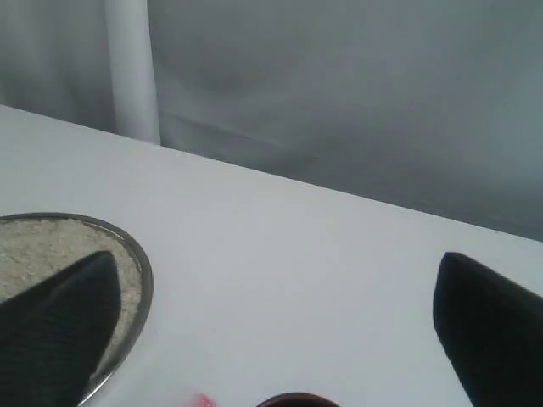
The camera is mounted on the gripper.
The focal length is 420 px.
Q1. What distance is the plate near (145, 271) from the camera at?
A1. 34.0 cm

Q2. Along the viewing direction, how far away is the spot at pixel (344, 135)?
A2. 59.7 cm

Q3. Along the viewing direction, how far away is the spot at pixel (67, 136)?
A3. 61.8 cm

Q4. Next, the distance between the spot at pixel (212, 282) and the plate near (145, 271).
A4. 6.5 cm

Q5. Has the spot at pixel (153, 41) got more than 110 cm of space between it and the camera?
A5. nope

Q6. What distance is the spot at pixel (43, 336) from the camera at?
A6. 7.5 cm

